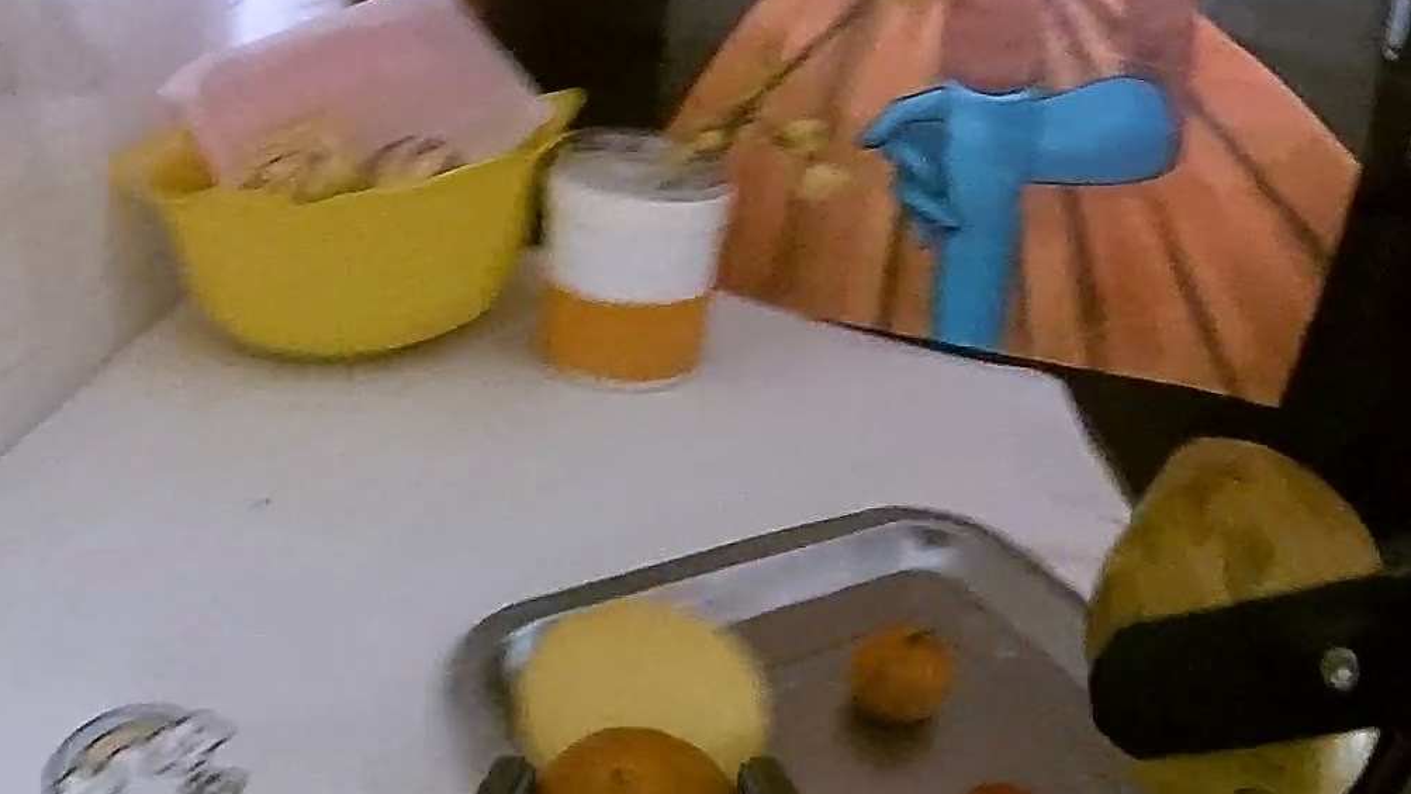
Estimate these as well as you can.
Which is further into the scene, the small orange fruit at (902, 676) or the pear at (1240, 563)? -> The small orange fruit
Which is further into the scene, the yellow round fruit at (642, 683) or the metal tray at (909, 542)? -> The metal tray
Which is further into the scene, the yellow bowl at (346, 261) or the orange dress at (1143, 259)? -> The orange dress
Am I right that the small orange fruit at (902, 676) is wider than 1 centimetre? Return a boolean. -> True
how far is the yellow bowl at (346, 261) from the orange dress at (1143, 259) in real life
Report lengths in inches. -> 25.7 inches
